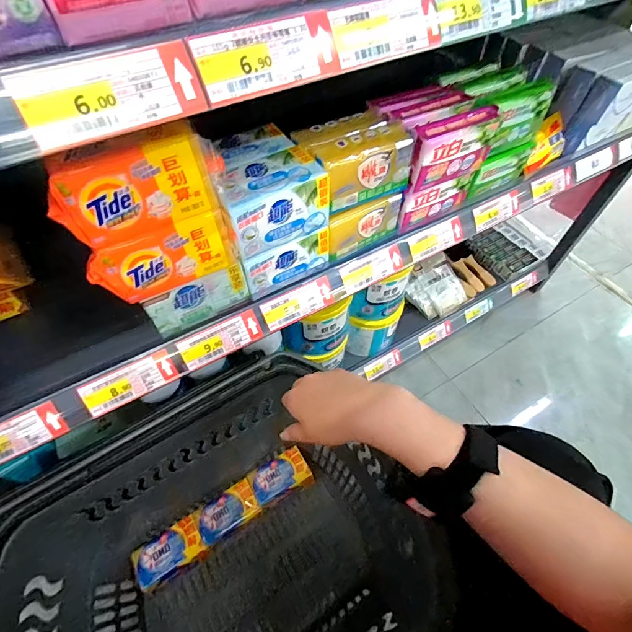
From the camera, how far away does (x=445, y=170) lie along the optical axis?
43.4 cm

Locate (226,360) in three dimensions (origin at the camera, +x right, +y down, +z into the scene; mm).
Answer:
(-135, 67, 551)

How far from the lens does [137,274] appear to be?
323mm

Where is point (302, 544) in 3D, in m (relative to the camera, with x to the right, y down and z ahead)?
(-0.026, 0.422, 0.674)

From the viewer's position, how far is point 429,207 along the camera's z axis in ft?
1.606

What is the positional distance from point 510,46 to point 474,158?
325mm

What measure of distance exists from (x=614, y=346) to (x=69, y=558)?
49.39 inches

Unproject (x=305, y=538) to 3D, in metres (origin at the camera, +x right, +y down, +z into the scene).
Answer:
(-0.019, 0.414, 0.678)

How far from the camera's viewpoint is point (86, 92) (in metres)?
0.198

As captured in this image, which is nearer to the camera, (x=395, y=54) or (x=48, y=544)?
(x=395, y=54)

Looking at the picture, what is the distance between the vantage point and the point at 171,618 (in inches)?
23.84

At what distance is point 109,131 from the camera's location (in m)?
0.208

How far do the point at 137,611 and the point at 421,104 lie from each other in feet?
2.803

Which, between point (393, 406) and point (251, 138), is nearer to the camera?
point (393, 406)

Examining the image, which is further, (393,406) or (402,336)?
(402,336)

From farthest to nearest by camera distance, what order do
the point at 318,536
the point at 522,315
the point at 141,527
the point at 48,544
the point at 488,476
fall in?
the point at 522,315 → the point at 318,536 → the point at 141,527 → the point at 48,544 → the point at 488,476

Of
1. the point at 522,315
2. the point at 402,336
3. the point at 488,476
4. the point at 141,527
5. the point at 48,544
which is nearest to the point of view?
the point at 488,476

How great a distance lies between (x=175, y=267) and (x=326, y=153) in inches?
7.36

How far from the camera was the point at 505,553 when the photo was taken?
26.0cm

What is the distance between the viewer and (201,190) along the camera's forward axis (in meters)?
0.306

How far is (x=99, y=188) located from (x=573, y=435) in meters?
0.997

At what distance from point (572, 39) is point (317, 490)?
89.3cm

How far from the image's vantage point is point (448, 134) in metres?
0.396
